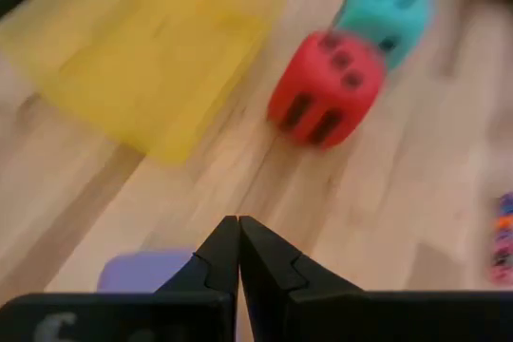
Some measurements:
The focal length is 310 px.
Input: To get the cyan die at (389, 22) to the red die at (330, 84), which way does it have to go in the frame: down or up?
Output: down
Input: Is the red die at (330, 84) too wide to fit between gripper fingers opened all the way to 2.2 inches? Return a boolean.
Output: true
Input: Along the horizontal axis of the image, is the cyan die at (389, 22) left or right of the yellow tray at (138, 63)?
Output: right
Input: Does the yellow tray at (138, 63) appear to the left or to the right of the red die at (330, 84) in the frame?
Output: left
